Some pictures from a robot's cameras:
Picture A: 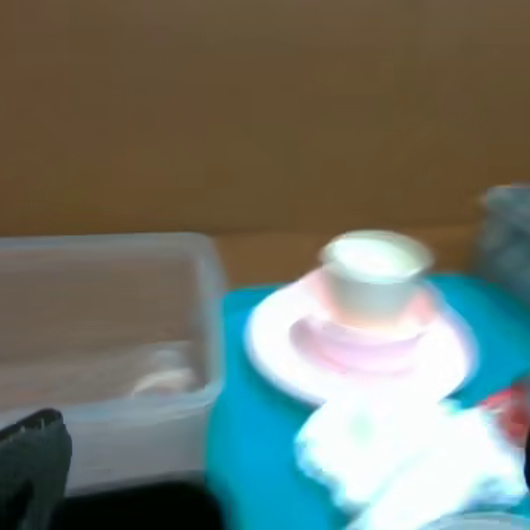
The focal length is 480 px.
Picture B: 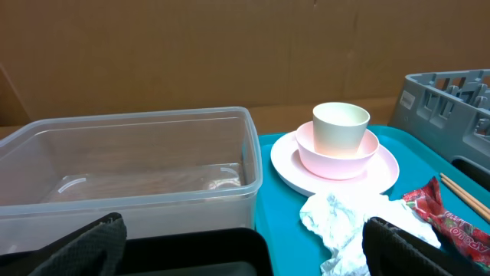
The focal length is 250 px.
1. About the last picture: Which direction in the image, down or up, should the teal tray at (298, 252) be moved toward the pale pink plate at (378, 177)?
up
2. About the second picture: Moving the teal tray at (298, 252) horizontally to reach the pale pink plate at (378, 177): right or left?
right
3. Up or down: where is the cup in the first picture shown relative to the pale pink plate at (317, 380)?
up
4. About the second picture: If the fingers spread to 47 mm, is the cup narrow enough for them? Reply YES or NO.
NO
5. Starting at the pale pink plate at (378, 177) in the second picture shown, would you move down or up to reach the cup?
up
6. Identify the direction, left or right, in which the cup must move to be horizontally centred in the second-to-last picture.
left
